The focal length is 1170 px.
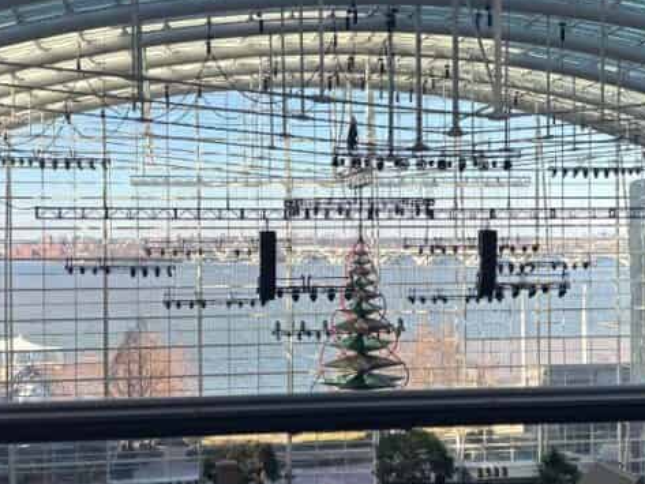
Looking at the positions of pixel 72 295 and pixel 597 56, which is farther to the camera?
pixel 72 295

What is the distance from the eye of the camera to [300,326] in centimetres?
2631

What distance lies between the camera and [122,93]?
930 inches

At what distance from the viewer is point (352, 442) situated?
1382 centimetres

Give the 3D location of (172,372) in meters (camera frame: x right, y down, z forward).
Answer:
(-3.34, 2.92, 26.02)

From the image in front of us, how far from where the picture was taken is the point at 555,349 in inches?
1097

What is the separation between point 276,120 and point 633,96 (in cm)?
826

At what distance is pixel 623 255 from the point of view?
28476 mm

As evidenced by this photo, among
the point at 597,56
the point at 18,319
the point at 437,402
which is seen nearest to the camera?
the point at 437,402

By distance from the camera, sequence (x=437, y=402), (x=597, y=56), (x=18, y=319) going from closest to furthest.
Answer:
(x=437, y=402) < (x=597, y=56) < (x=18, y=319)

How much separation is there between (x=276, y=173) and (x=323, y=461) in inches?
592

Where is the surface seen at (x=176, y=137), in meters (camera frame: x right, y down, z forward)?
(-3.07, -2.20, 24.84)

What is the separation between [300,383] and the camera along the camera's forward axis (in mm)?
26876

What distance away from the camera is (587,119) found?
79.4 feet

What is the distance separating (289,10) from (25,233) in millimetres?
9571

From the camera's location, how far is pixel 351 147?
1544 cm

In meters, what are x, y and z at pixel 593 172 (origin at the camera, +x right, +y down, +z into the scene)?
(5.00, -1.28, 21.41)

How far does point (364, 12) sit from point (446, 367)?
1043 cm

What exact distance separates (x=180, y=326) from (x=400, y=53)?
8067mm

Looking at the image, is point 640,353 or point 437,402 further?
point 640,353

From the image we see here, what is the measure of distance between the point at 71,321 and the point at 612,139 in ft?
40.1

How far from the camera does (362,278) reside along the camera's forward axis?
13.7 metres
